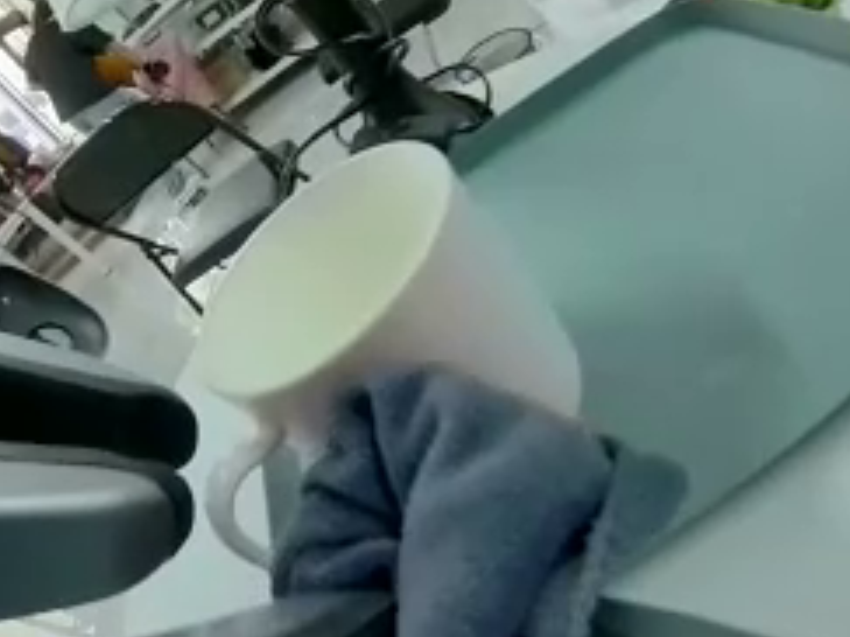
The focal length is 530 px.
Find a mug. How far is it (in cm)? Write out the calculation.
Location: (376, 267)
Endpoints: (229, 401), (514, 260)
Size in pixels = √((514 - 229)² + (401 - 260)²) = 318 px
Real size ≈ 7.9 cm
Depth = focal length × real size / size in pixels = 530 × 7.9 / 318 = 13.2 cm
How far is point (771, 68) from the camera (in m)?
0.224
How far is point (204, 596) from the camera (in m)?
0.204
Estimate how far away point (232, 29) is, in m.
3.197
